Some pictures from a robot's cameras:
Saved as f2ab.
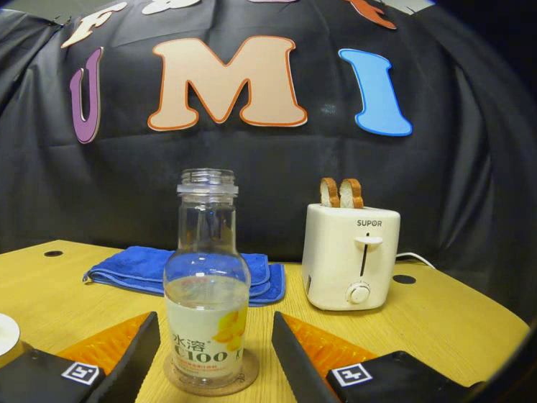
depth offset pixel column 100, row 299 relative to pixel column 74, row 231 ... -27 centimeters.
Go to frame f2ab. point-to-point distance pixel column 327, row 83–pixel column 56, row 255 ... 85 centimeters.
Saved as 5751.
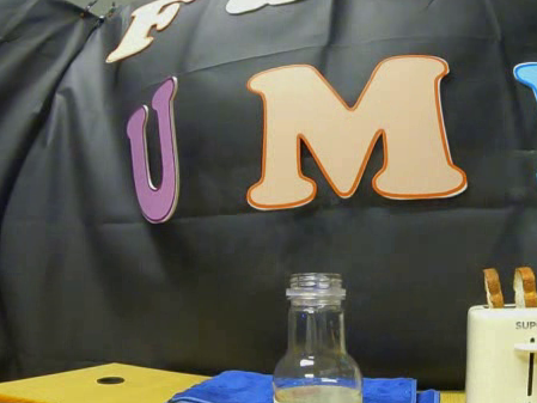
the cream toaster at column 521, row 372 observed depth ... 26 centimeters.
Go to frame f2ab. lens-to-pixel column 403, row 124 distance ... 48 centimeters.
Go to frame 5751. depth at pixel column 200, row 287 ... 71 centimeters.
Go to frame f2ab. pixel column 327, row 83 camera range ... 47 centimeters.
